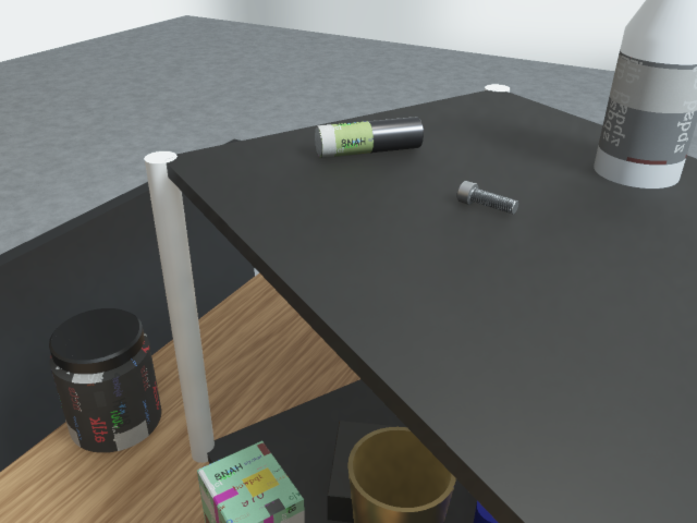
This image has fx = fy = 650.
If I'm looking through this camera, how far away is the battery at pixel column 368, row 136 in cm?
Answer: 42.6
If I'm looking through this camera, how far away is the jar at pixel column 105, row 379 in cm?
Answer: 53.0
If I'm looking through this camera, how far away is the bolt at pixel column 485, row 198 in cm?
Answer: 36.5
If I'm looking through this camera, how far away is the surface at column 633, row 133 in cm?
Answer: 38.5
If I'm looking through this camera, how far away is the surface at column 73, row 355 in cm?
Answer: 52.5
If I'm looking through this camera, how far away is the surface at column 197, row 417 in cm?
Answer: 54.1
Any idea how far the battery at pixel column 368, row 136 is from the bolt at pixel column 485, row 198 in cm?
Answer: 10.0
